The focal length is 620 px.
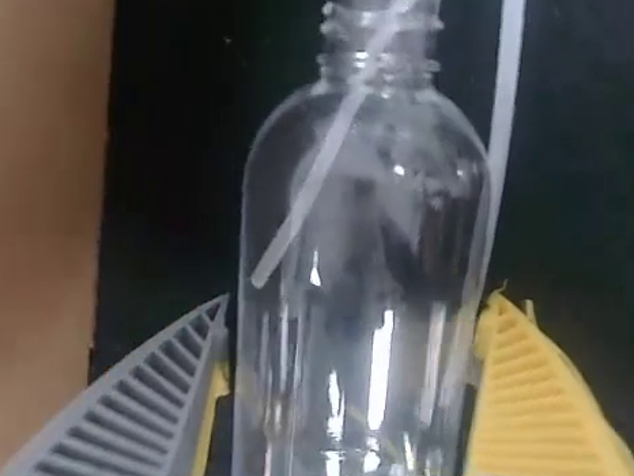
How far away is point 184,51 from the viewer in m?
0.136

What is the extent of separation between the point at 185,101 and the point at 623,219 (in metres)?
0.099

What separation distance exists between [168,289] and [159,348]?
0.133 feet

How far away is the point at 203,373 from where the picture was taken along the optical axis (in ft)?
0.355

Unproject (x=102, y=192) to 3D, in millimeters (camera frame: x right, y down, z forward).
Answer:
(-50, -11, 143)

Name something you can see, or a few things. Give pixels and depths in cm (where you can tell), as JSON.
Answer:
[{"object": "clear bottle", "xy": [362, 221]}, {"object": "thin white tube", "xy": [504, 113], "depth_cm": 13.0}]

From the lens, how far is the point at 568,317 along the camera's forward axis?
0.138 m

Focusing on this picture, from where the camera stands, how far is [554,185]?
132 mm

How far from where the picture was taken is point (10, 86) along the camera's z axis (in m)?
0.096

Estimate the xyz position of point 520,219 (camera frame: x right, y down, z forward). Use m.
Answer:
(0.044, -0.004, 0.134)

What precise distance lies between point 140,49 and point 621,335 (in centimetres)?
12.4

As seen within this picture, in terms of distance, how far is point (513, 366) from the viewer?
0.107m

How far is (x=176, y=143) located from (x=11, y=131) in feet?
0.150

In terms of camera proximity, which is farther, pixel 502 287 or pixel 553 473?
pixel 502 287

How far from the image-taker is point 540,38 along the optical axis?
4.97 inches

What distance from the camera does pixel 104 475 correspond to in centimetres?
8.5

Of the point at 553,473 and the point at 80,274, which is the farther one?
the point at 80,274

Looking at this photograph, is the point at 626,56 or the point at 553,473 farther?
the point at 626,56
